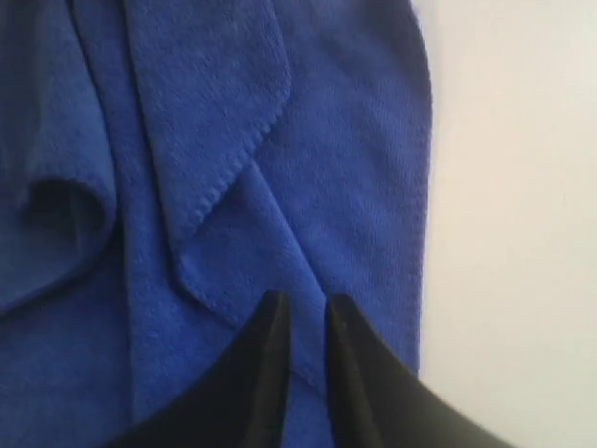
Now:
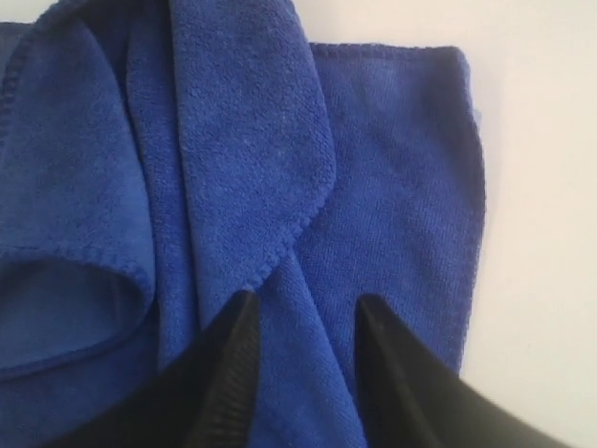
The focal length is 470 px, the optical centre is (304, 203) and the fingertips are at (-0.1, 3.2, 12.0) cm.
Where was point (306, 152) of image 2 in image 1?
[260, 59]
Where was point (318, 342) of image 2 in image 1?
[287, 244]
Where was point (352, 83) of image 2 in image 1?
out of view
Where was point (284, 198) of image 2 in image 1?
[242, 106]
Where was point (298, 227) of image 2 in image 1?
[258, 134]
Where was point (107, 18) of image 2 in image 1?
out of view
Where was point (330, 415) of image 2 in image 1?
[305, 309]
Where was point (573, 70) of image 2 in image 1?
out of view
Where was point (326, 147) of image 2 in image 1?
[279, 53]
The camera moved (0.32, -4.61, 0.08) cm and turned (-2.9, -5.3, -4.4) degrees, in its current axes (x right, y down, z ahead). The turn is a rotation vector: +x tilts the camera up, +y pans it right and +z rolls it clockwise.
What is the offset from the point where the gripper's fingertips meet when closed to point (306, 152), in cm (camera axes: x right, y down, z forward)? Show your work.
In image 1: (260, 59)
Lens distortion: small
Corrected for the turn = (260, 59) rotated by (2.9, 5.3, 4.4) degrees = (315, 32)
Shift in y = 32 - 152 = -120 px
Pixels from centre = 32 - 203 = -171 px
Depth = (focal length × move down - pixels from centre × move ahead) / shift = (470 × (-4.61) - (-171) × 0.08) / (-120) = (-2166.7 - (-13.68)) / (-120) = -2153.02 / (-120) = 17.9 cm
Right of the camera = (x - centre x) × depth / focal length = (306 - 304) × 17.9 / 470 = 0.1 cm
Down from the camera = (y - centre y) × depth / focal length = (152 - 203) × 17.9 / 470 = -1.9 cm
Offset = (right, down, depth) - fingertips = (0.1, -1.9, 17.9) - (-0.1, 3.2, 12.0) = (0.2, -5.1, 5.9) cm
Between the fingers? no
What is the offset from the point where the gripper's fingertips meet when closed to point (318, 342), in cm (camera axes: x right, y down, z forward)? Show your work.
In image 1: (287, 244)
Lens distortion: small
Corrected for the turn = (287, 244) rotated by (2.9, 5.3, 4.4) degrees = (328, 220)
Shift in y = 220 - 342 = -122 px
Pixels from centre = 220 - 203 = 17 px
Depth = (focal length × move down - pixels from centre × move ahead) / shift = (470 × (-4.61) - 17 × 0.08) / (-122) = (-2166.7 - 1.36) / (-122) = -2168.06 / (-122) = 17.8 cm
Right of the camera = (x - centre x) × depth / focal length = (318 - 304) × 17.8 / 470 = 0.5 cm
Down from the camera = (y - centre y) × depth / focal length = (342 - 203) × 17.8 / 470 = 5.3 cm
Offset = (right, down, depth) - fingertips = (0.5, 5.3, 17.8) - (-0.1, 3.2, 12.0) = (0.6, 2.1, 5.8) cm
Between the fingers? no
